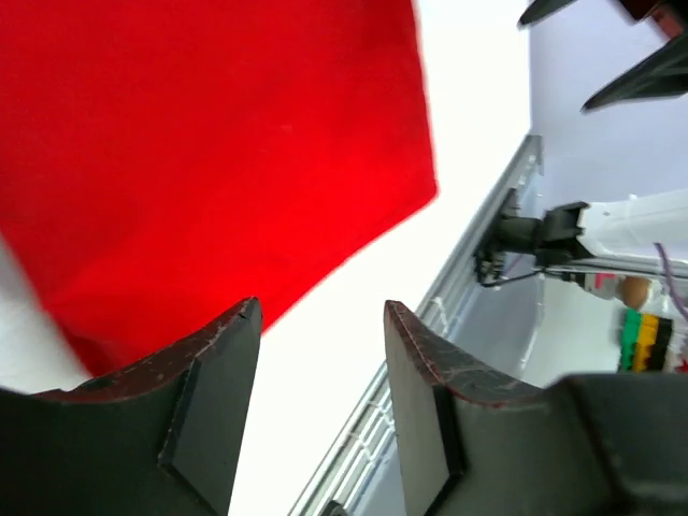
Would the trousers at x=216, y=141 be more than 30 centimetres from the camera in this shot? No
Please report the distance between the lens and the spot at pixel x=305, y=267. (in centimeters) 30.5 centimetres
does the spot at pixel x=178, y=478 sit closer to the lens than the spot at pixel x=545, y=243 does Yes
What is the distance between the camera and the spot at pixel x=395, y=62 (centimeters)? 34.9 centimetres
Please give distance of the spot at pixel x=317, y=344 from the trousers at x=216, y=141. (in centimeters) 19.9 centimetres
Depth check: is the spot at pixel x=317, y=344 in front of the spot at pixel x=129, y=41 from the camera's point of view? No
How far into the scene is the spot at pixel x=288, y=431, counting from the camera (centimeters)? 34.6 centimetres
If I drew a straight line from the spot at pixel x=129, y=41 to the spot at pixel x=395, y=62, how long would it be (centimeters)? 22.8 centimetres
